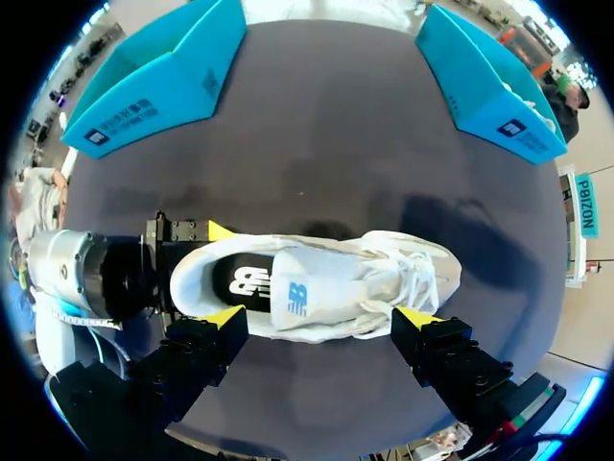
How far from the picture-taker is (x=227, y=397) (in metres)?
0.21

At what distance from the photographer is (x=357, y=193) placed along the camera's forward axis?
0.24 m

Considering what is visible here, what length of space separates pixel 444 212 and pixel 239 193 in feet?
0.93

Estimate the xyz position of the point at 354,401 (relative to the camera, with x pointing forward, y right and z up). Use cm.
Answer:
(22.8, 5.1, -25.2)

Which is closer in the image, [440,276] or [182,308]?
[182,308]

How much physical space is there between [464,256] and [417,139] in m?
0.19

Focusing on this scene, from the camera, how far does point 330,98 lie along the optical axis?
9.87 inches

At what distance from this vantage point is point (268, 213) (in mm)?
236

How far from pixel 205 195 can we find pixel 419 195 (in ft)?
0.94

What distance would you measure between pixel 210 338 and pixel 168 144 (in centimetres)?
32.3

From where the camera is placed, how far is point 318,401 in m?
0.23

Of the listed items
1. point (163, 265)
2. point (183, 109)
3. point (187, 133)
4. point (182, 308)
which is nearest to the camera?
point (182, 308)

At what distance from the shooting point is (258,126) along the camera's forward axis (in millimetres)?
242

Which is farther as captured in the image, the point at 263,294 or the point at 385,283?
the point at 263,294

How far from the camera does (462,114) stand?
9.24 inches

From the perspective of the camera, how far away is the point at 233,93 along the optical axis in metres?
0.24

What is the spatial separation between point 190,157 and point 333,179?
21.0 cm

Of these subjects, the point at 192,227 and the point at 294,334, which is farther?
the point at 192,227

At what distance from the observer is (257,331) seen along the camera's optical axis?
15.2 cm

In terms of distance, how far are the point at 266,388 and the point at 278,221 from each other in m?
0.24

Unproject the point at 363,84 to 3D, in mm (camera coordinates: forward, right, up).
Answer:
(256, 69, 248)

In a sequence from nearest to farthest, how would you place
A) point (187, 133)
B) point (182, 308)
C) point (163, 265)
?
point (182, 308) → point (163, 265) → point (187, 133)

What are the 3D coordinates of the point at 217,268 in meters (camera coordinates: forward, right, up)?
(0.186, -0.106, -0.033)
